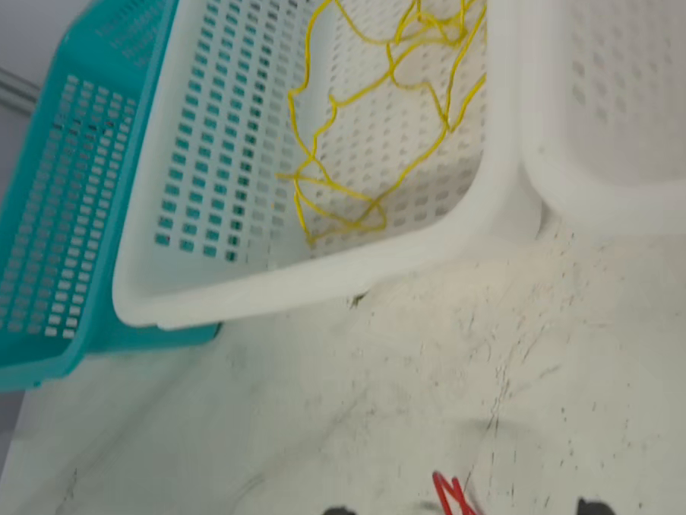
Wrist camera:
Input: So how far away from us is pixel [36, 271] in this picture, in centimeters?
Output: 56.1
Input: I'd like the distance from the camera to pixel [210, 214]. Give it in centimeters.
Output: 36.6
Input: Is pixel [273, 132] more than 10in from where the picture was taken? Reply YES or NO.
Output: YES
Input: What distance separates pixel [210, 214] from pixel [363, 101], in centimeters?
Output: 13.1
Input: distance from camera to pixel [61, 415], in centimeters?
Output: 60.9
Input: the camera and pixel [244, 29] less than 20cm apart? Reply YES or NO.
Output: NO
